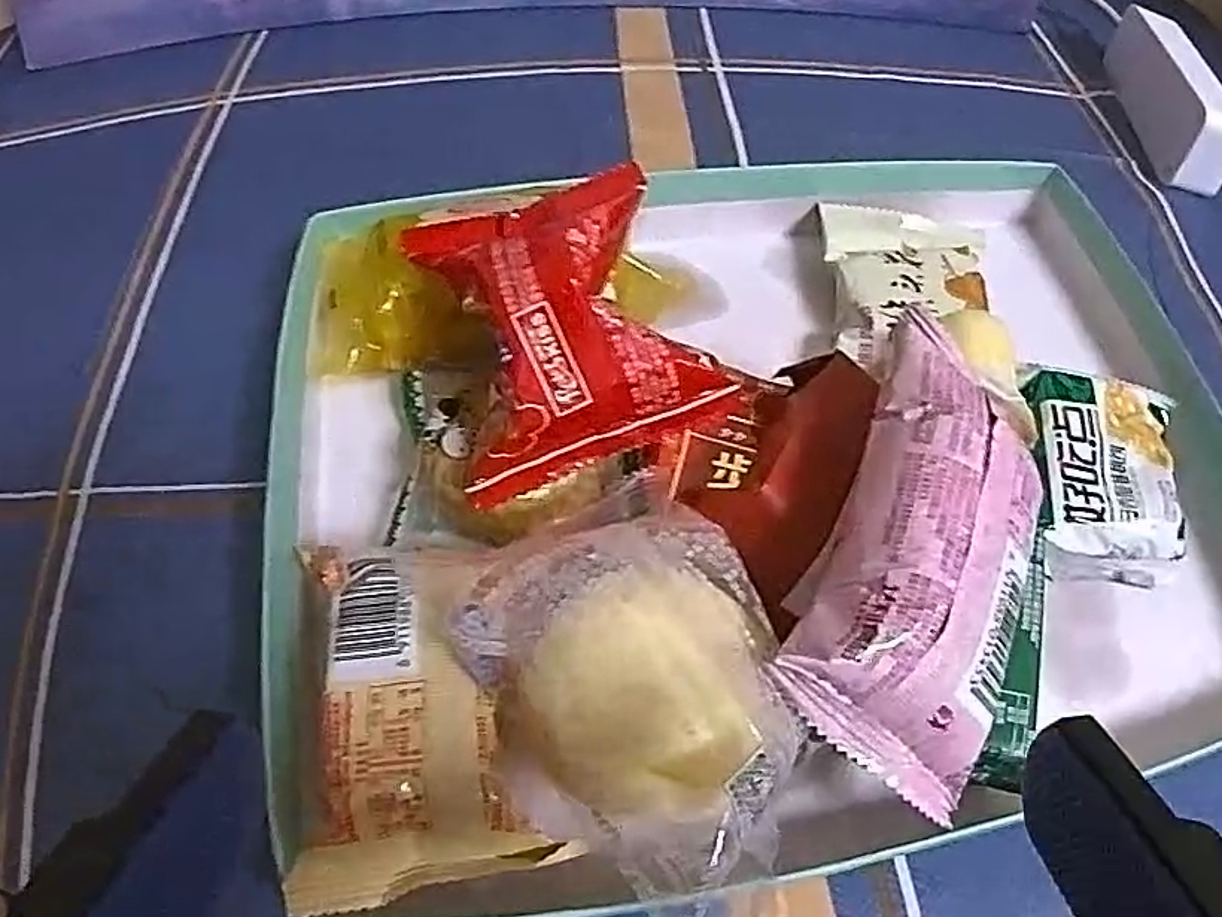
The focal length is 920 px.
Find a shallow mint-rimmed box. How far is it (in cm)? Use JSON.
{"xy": [1172, 361], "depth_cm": 28.1}
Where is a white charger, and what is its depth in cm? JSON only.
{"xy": [1179, 114], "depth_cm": 36.5}
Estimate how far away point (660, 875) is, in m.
0.170
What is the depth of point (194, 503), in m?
0.264
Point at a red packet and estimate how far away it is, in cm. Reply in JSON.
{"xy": [575, 352], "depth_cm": 22.2}
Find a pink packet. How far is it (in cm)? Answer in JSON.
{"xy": [918, 531], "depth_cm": 18.4}
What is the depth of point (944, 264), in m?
0.307
